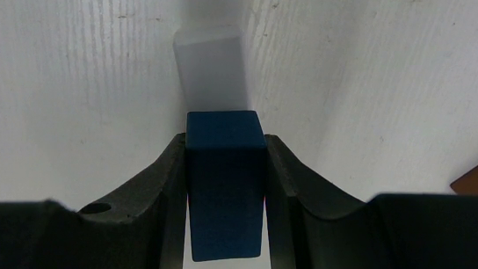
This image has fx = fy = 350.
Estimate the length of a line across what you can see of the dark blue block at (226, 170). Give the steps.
Actual span ≈ 6.1 cm
Edge pixels: (225, 110), (229, 257)
Span in the image = sqrt((229 - 225)^2 + (257 - 110)^2) = 147 px
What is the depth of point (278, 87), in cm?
16.9
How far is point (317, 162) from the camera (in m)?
0.191
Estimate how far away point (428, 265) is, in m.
0.033
